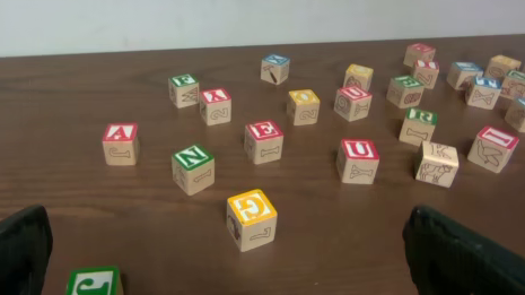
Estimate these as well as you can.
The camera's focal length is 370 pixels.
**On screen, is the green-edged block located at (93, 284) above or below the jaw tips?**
Below

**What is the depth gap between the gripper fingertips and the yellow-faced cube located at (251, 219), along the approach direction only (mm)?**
134 millimeters

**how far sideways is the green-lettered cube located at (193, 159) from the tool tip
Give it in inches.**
Left 1.1 inches

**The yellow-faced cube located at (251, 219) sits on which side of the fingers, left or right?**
Right

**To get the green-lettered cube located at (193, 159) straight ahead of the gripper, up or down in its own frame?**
Down

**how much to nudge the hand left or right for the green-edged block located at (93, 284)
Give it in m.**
Left 0.082 meters

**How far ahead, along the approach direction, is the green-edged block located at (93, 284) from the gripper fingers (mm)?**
81 millimeters

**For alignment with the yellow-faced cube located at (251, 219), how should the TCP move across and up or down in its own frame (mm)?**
Right 20 millimeters, down 130 millimeters

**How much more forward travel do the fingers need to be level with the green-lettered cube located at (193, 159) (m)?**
0.201 meters

